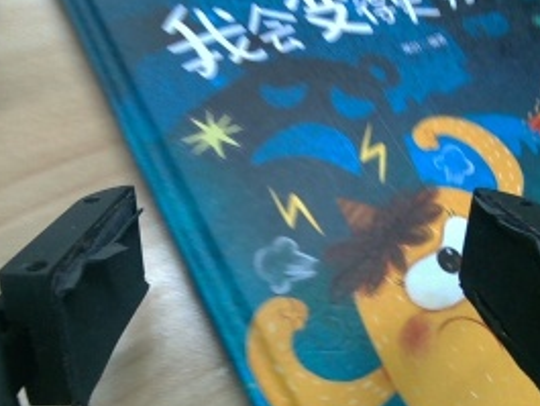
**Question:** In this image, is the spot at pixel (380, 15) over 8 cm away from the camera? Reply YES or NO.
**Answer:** YES

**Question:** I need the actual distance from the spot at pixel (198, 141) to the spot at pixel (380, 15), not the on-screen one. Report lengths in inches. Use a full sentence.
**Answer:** The Euclidean distance from the spot at pixel (198, 141) to the spot at pixel (380, 15) measures 4 in.

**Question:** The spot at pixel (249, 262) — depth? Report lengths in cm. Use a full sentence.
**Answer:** From where the picture was taken, the spot at pixel (249, 262) is about 13 cm away.

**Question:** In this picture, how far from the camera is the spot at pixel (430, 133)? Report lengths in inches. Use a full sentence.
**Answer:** From the viewpoint of this photo, the spot at pixel (430, 133) is 6 in away.

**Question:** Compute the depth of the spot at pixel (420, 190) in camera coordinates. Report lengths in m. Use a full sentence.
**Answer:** The distance from the camera to the spot at pixel (420, 190) is 0.15 m.

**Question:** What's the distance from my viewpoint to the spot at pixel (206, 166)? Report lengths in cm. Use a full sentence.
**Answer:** Along the camera's viewing axis, the spot at pixel (206, 166) is 14 cm out.

